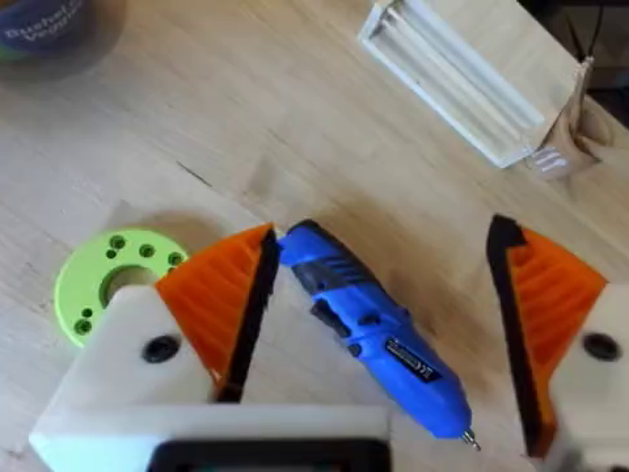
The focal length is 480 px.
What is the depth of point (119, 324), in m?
0.124
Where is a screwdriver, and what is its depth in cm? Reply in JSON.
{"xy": [371, 327], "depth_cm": 32.5}
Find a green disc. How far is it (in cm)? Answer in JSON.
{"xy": [110, 268], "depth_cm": 32.4}
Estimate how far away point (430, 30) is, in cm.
43.8
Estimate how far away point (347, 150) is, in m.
0.430
